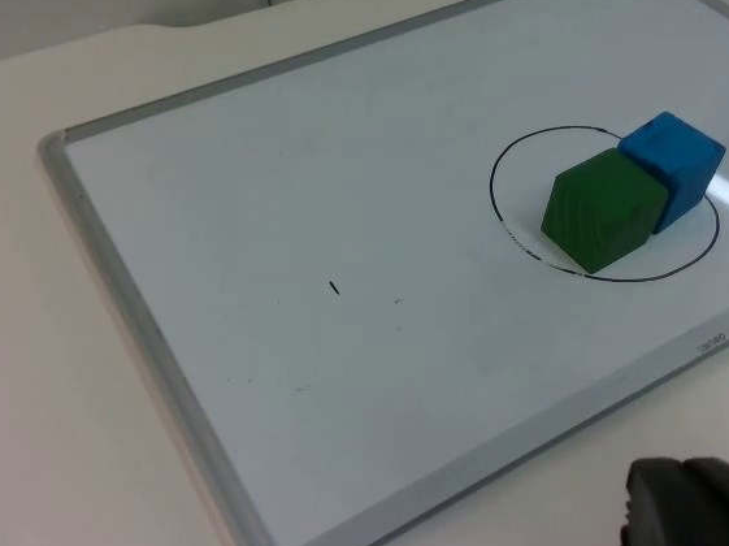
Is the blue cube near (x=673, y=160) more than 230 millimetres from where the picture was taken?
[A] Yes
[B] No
A
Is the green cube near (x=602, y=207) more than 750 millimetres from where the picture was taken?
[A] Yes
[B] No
B
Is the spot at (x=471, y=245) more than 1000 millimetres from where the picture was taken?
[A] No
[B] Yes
A
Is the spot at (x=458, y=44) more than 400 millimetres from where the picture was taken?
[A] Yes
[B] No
A
